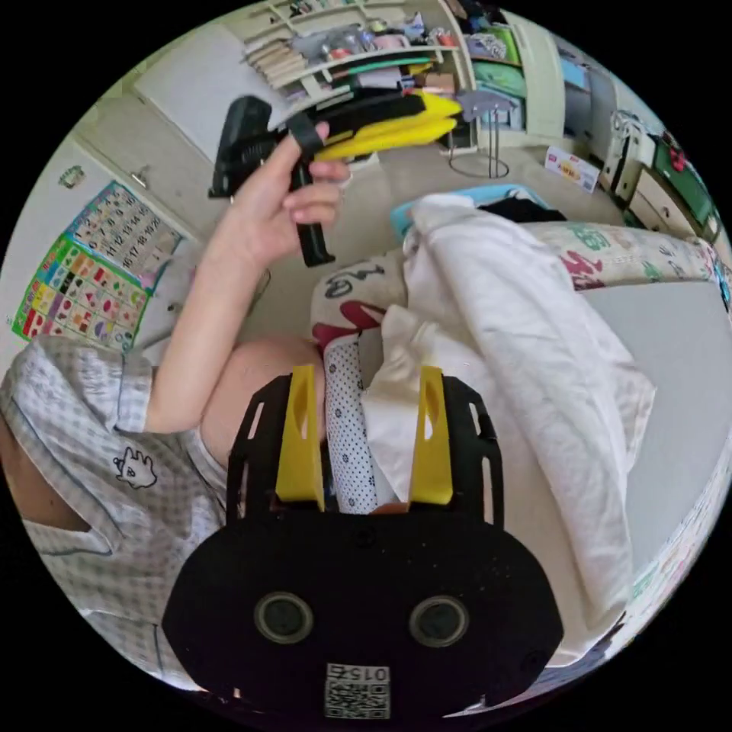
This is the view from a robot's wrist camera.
Looking at this photo, what's the depth of pixel (x=370, y=192) (cm)? -> 115.6 cm
What's the distance to pixel (x=291, y=285) from the camera position (cm)? -> 115.6 cm
Which has the larger depth value, pixel (x=270, y=275) or pixel (x=508, y=434)? -> Pixel (x=270, y=275)
What's the depth to pixel (x=338, y=245) (cm)? -> 110.8 cm
